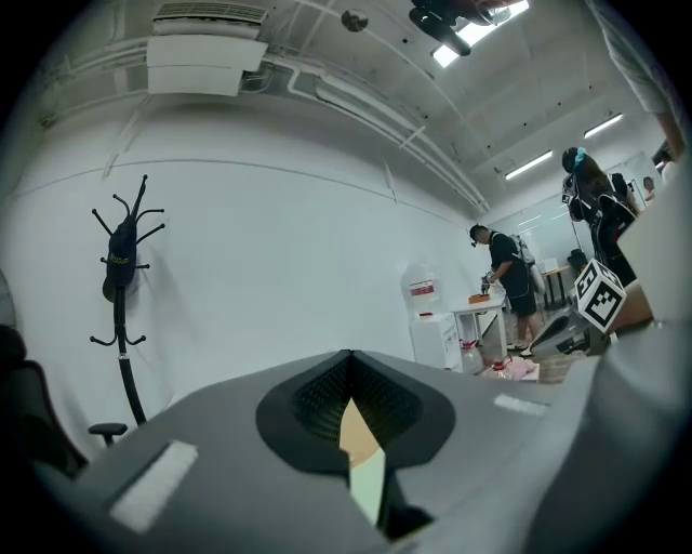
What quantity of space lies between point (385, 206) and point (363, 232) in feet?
1.636

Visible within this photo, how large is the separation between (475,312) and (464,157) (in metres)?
3.307

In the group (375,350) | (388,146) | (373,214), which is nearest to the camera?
(375,350)

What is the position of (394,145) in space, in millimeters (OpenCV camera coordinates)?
(750, -2084, 2228)

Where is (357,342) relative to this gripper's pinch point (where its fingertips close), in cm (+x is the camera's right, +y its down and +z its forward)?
(5.0, 39.4, 88.3)

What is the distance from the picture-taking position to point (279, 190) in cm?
97.9

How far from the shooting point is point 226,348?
622 mm

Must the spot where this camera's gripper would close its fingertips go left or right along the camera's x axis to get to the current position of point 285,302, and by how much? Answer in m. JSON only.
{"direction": "left", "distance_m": 0.342}

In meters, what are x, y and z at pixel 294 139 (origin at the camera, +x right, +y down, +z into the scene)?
(-0.482, -1.201, 1.187)

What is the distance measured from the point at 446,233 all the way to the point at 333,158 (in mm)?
1881

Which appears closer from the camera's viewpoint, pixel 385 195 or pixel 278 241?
pixel 278 241

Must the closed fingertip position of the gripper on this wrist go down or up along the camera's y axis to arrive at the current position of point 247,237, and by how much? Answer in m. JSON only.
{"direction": "up", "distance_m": 0.246}

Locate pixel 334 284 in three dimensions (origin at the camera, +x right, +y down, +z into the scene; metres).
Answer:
(-0.086, 0.073, 1.020)

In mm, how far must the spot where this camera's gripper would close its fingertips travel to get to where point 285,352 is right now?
816

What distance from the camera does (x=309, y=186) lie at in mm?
1119

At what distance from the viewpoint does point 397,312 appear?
1247mm

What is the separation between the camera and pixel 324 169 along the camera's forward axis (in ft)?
4.119

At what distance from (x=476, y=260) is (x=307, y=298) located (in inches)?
134.59

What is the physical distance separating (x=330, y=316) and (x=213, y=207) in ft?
3.066

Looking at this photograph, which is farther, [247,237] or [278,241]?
[278,241]

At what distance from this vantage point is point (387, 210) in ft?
5.053

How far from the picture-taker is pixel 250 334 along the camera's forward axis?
0.699 meters

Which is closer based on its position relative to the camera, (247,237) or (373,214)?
(247,237)

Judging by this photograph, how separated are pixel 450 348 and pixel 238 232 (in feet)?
5.370

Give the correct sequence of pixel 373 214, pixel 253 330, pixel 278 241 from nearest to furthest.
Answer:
pixel 253 330
pixel 278 241
pixel 373 214

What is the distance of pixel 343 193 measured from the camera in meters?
1.283

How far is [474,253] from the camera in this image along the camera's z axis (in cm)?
282.8
